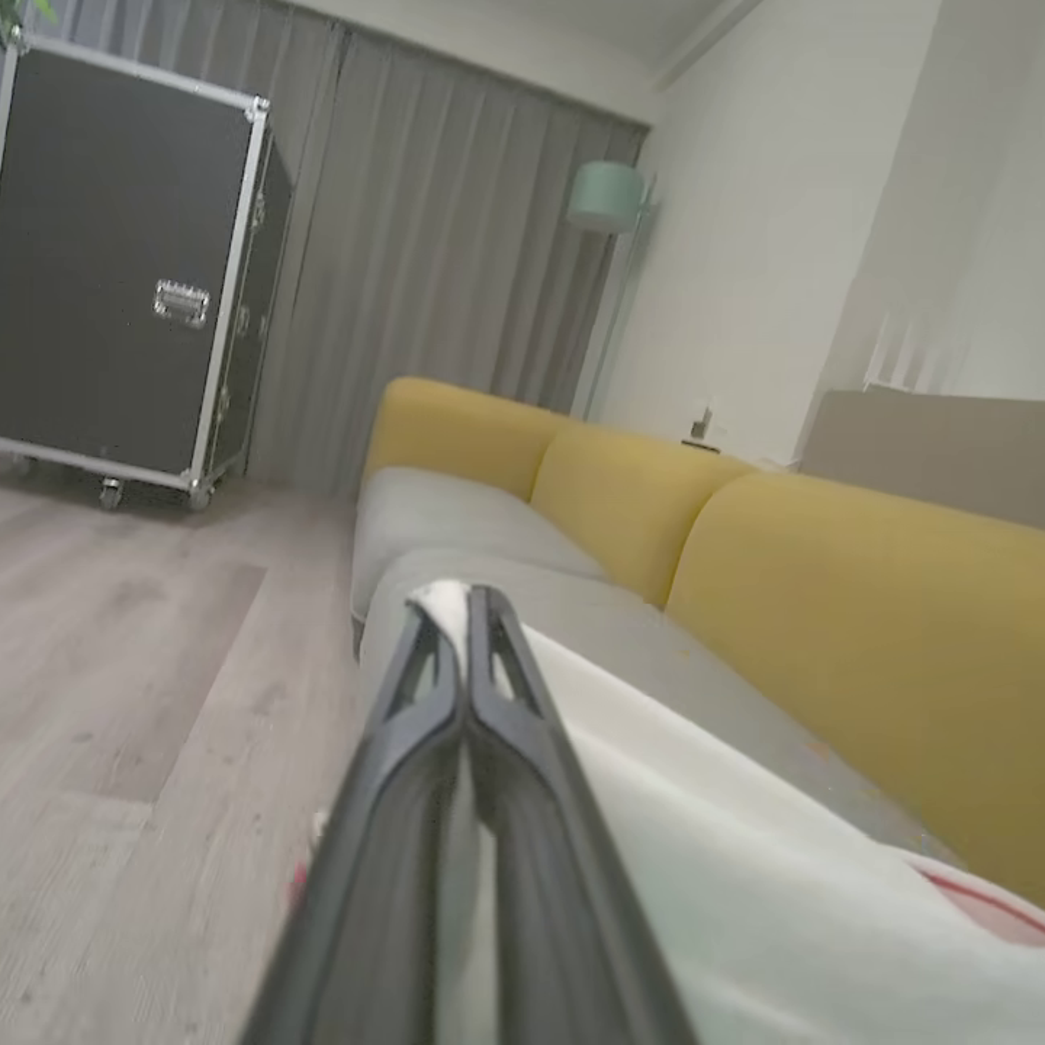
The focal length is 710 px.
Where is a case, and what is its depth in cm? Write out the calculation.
Pixel: (109, 261)
Edges: (91, 473), (160, 70)
Apparent span = sqrt((160 - 91)**2 + (473 - 70)**2) = 409 px
Physical span ~ 117.9 cm
Distance = focal length * physical span / apparent span = 710 * 117.9 / 409 = 204.7 cm
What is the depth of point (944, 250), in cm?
160.9
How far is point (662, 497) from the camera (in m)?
1.597
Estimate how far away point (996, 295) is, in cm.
153.4
